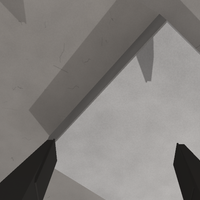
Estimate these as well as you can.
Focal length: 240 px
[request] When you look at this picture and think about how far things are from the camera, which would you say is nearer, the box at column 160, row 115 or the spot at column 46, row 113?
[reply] The box at column 160, row 115 is closer to the camera.
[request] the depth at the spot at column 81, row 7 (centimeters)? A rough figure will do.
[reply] Depth: 17 cm.
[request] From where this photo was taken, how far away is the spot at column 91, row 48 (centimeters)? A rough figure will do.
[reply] Around 18 cm.
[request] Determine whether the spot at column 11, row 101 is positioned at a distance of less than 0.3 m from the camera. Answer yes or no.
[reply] Yes.
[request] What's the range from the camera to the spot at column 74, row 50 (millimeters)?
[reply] 182 mm.
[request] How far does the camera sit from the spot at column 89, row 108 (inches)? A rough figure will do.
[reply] The camera is 7 in from the spot at column 89, row 108.
